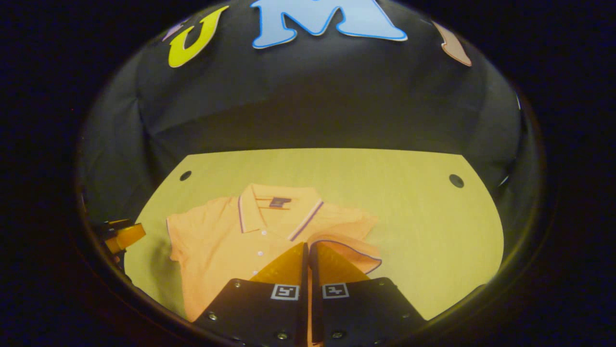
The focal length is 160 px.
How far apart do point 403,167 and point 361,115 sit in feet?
0.650

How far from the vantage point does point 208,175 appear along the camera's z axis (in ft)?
1.402

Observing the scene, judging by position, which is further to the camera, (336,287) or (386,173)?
(386,173)

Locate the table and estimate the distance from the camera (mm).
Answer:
(409, 217), 247 mm

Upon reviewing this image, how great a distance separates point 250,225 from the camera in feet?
0.880

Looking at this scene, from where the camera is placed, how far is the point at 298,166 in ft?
1.366

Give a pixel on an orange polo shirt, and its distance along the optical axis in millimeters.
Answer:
[226,246], 230 millimeters

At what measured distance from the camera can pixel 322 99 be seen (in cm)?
34.6

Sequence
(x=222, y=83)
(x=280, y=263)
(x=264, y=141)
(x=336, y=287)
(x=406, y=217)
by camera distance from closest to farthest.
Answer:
(x=336, y=287) → (x=280, y=263) → (x=406, y=217) → (x=222, y=83) → (x=264, y=141)

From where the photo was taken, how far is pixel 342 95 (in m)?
0.329

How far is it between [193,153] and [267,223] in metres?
0.578

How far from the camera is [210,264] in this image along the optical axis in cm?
19.2

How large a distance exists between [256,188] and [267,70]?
341 millimetres

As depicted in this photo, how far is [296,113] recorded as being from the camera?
39.4 centimetres

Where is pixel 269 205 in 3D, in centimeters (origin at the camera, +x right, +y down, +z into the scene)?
(-8.2, 6.5, 31.1)

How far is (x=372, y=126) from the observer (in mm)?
387

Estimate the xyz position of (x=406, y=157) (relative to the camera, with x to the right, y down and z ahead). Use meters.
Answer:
(0.296, -0.067, 0.396)

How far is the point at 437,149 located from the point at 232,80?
0.690 m

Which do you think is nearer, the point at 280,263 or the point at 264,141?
the point at 280,263
